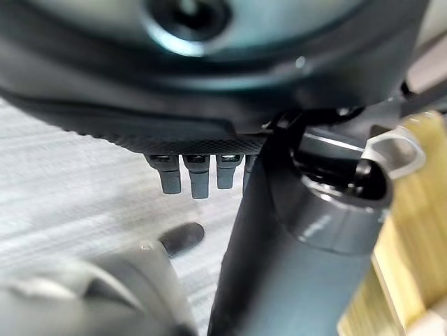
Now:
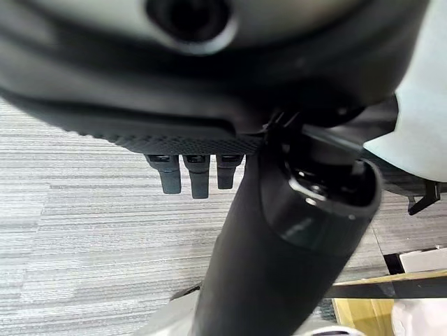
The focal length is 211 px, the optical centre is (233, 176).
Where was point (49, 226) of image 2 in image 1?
out of view
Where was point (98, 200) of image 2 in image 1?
[39, 148]
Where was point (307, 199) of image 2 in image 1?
moved
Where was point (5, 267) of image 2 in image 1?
out of view
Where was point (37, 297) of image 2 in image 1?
[15, 263]
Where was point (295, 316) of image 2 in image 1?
on the gripper
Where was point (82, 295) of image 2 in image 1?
[67, 245]
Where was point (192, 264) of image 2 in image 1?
hidden
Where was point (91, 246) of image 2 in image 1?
[55, 197]
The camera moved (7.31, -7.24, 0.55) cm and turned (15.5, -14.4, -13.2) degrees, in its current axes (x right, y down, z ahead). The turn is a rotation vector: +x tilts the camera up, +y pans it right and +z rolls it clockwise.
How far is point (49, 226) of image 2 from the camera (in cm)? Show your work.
Match in image 1: out of view, so can't triangulate
Depth ≈ 55.7 cm
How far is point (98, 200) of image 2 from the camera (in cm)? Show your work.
Match in image 1: (39, 148)
Lens distortion: small
With the camera's turn undone = (39, 148) rotated by (-15.5, 14.4, 13.2) degrees = (125, 175)
Parallax in x = 125 − 98 = 27 px
Pixels from centre = 125 − 233 = -108 px
Depth = (focal length × move right − pixels from centre × move ahead) ÷ parallax = (211 × 7.31 − (-108) × 0.55) ÷ 27 = (1542.41 − (-59.4)) ÷ 27 = 1601.81 ÷ 27 = 59.3 cm
